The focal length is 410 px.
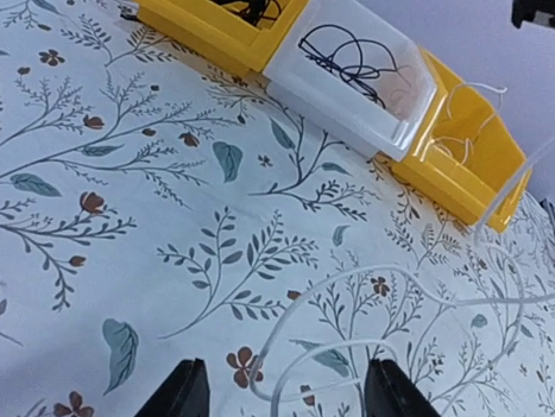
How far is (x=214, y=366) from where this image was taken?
0.479 feet

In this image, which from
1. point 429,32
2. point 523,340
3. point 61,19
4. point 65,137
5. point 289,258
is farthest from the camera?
point 429,32

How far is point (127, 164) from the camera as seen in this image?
0.188m

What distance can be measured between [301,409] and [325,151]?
19.2 cm

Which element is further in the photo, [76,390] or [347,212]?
[347,212]

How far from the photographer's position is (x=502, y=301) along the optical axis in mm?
288

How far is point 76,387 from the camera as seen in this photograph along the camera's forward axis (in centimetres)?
11.4

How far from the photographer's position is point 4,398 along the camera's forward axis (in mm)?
98

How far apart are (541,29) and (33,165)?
2.209 ft

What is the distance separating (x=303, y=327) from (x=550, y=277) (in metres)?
0.368

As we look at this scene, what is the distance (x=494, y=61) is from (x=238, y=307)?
59.7 centimetres

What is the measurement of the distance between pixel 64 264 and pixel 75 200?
0.032 m

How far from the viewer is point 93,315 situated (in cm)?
13.4

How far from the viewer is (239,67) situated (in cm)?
29.1

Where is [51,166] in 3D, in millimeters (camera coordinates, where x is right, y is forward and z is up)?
(-101, 162, 17)

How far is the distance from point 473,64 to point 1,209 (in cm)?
65.3

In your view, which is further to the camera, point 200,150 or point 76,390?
point 200,150

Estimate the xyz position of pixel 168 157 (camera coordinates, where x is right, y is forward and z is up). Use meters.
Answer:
(-0.058, 0.206, 0.026)

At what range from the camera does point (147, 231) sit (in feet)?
0.559

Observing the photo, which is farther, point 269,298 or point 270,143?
point 270,143

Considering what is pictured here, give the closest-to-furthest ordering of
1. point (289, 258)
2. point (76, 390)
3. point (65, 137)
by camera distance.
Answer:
point (76, 390) < point (65, 137) < point (289, 258)

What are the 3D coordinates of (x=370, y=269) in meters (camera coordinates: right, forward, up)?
(0.054, 0.232, -0.036)

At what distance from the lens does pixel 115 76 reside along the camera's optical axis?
0.739 feet
